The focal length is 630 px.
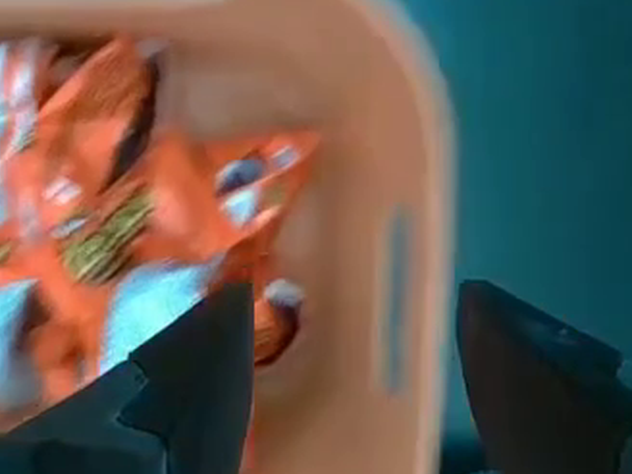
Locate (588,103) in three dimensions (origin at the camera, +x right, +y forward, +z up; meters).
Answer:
(0.118, 0.271, 0.059)

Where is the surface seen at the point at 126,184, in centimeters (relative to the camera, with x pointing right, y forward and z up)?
(-6.9, 22.1, 1.9)

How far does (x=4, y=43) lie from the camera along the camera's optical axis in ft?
0.680

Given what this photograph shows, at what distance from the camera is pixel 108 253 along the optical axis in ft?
0.736

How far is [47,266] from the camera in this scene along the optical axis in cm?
22.6

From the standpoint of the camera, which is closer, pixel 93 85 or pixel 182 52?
pixel 93 85

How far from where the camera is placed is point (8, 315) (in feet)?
0.783

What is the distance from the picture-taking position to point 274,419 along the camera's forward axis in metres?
0.263

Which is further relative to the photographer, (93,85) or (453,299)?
(453,299)

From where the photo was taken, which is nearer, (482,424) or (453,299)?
(482,424)

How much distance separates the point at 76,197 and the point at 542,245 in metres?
0.198

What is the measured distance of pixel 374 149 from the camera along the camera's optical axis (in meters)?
0.205

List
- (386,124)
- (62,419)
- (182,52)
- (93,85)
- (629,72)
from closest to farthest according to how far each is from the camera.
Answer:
(62,419) → (386,124) → (93,85) → (182,52) → (629,72)

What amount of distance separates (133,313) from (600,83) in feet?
0.708

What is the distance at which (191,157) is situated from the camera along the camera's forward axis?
0.234 meters

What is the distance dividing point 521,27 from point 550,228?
0.089 m

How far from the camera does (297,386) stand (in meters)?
0.270

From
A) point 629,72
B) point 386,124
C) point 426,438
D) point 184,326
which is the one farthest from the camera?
point 629,72

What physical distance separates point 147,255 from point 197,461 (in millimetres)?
164

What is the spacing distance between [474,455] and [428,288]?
0.171 meters

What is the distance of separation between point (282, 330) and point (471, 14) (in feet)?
0.502

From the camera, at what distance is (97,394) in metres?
0.066

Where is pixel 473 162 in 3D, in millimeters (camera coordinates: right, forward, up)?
(68, 272, 33)
